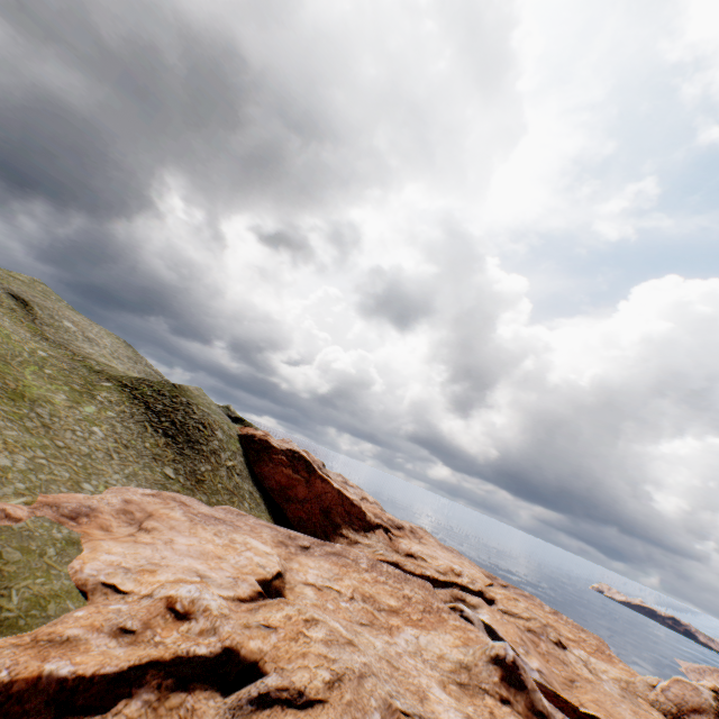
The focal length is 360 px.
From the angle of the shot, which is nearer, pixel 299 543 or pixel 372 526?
pixel 299 543

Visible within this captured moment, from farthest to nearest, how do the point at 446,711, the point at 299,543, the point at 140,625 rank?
1. the point at 299,543
2. the point at 446,711
3. the point at 140,625

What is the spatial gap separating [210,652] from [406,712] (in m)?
10.0

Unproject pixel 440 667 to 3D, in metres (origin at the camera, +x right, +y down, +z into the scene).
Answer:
(5.90, 22.34, 26.05)

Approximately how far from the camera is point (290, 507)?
1943 inches

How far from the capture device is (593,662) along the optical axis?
171ft

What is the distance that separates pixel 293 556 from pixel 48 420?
24010mm

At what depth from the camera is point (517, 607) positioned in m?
46.8

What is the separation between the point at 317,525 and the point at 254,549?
68.9 feet

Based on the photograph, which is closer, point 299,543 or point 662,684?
point 299,543

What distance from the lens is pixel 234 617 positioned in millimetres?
18406

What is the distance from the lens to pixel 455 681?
25156 millimetres

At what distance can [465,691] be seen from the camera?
24.6 m

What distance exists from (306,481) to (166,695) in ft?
123

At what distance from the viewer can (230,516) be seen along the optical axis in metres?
33.8

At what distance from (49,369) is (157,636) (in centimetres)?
3438

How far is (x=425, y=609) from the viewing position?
109 feet

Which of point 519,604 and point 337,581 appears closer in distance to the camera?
point 337,581

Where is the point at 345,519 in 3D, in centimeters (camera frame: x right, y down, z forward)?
(-206, 2343, 5262)

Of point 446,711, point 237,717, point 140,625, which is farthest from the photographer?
point 446,711

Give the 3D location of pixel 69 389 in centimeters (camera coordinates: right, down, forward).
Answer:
(-2976, 305, 3684)

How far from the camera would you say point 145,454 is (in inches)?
1415

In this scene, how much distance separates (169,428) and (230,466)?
28.3 ft
